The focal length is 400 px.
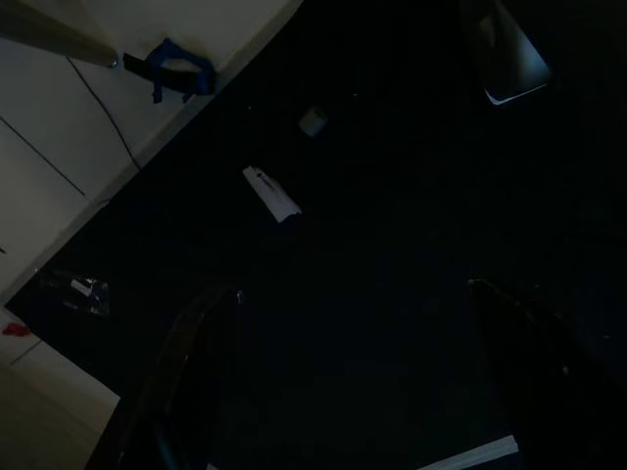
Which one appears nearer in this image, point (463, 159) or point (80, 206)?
point (463, 159)

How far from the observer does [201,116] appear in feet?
1.466

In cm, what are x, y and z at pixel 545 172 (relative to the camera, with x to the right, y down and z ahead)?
(24.2, -6.5, 42.6)

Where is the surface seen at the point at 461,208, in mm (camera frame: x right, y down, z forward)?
(162, -29, 453)

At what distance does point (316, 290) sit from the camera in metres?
0.525

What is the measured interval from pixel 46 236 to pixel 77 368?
255 mm

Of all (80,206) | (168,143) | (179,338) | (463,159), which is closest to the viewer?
(179,338)

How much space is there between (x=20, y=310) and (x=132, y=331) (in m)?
0.186

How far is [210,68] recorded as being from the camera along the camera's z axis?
42.2cm

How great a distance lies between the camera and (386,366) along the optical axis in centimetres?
56.9

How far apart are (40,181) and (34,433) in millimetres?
552

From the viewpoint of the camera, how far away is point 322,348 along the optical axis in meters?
0.567

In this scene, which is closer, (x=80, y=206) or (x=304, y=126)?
(x=304, y=126)

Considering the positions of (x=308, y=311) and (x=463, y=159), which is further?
(x=308, y=311)

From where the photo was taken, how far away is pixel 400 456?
65.6cm

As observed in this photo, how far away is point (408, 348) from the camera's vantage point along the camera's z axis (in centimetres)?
55.0

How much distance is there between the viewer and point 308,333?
55.9 centimetres

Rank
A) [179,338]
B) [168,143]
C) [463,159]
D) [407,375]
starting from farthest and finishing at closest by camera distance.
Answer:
1. [407,375]
2. [168,143]
3. [463,159]
4. [179,338]

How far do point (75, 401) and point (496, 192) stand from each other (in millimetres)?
773

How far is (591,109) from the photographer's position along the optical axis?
0.394 meters

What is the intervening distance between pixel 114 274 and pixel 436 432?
0.540 metres

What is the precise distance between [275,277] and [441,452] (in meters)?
0.406

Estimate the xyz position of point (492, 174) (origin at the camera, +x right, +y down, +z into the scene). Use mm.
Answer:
(188, -64, 433)
